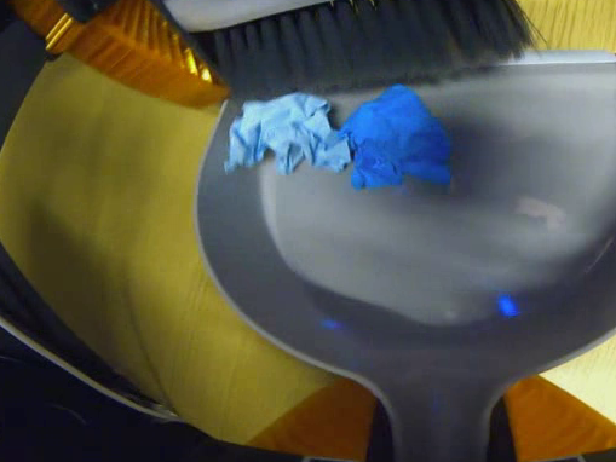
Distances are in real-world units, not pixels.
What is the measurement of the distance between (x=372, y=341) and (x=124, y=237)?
0.611ft

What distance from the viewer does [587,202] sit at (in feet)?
0.399

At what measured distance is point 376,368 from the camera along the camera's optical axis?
0.419 ft

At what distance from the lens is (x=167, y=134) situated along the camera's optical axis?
244mm

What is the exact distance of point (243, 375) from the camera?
188 millimetres

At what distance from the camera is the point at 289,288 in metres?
0.167

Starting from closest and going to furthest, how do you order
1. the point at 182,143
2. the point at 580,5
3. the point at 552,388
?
the point at 552,388, the point at 580,5, the point at 182,143

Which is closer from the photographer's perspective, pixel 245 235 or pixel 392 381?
pixel 392 381

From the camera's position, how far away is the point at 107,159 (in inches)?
10.87

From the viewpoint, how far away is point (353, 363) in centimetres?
13.1

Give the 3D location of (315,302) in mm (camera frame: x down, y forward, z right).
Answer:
(35, 165, 2)

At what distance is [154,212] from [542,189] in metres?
0.218

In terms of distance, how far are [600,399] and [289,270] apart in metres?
0.149

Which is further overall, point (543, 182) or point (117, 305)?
point (117, 305)

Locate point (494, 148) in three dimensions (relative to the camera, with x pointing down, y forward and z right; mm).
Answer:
(-38, 140, 75)

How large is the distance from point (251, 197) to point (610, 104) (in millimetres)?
169

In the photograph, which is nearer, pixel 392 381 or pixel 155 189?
pixel 392 381

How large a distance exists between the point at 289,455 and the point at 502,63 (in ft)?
0.567

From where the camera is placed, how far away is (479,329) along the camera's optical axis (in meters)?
0.134

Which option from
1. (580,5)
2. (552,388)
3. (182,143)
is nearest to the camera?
(552,388)

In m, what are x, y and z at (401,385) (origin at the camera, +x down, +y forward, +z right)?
(0.058, 0.117, 0.027)

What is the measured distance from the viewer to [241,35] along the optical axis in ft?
0.485
